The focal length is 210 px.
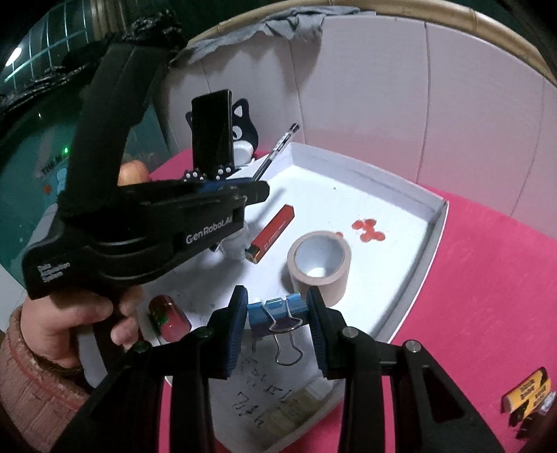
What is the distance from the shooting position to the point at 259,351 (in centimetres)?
15.8

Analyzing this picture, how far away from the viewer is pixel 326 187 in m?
0.288

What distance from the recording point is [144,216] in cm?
6.9

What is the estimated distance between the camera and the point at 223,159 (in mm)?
302

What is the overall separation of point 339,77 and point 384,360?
31.6 cm

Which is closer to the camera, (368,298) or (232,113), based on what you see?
(368,298)

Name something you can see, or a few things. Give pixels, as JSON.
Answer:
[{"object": "white cardboard tray", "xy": [423, 259]}]

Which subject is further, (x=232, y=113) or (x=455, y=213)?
(x=232, y=113)

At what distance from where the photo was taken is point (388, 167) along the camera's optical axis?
0.940ft

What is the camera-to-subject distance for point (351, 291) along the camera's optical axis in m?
0.181

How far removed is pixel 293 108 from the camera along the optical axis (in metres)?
0.301

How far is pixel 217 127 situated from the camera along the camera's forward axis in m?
0.295

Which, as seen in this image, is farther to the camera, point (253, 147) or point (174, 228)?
point (253, 147)

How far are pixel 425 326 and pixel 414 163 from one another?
230mm

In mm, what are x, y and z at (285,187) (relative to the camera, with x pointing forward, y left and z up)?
(304, -14, 70)

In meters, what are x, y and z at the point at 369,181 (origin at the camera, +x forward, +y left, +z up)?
(0.253, -0.123, 0.070)

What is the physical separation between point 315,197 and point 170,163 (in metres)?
0.386

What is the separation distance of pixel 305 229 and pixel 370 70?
0.763 feet
